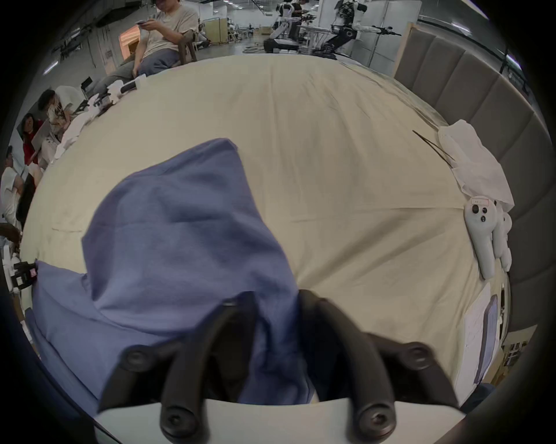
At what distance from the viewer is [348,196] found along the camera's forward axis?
137 mm

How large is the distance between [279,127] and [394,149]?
16.0cm

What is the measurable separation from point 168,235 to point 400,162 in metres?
0.260

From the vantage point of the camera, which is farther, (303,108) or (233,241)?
(303,108)

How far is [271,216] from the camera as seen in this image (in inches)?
4.92

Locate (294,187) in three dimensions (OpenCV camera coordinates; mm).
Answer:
(14, -29, 137)

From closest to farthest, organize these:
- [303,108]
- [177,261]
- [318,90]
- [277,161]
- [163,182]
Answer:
1. [177,261]
2. [163,182]
3. [277,161]
4. [303,108]
5. [318,90]

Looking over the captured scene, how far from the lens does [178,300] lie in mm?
85

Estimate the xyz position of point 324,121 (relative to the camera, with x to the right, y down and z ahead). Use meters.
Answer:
(0.061, -0.133, 0.185)

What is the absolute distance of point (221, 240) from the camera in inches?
4.16

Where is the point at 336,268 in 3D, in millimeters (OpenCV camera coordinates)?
(42, 33, 111)

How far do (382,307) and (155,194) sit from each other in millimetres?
204

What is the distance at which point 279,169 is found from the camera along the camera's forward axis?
5.67 inches

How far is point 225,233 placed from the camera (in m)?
0.107

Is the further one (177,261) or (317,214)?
(317,214)

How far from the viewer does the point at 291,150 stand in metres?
0.156

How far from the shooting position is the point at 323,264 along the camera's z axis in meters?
0.112

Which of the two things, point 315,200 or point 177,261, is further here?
point 315,200

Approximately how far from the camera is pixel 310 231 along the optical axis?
0.399 ft

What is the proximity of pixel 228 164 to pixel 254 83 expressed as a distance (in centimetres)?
23.4

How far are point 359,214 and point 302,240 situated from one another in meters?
0.057

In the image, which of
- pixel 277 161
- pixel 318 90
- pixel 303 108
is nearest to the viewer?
pixel 277 161

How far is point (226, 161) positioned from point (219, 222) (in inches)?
2.29
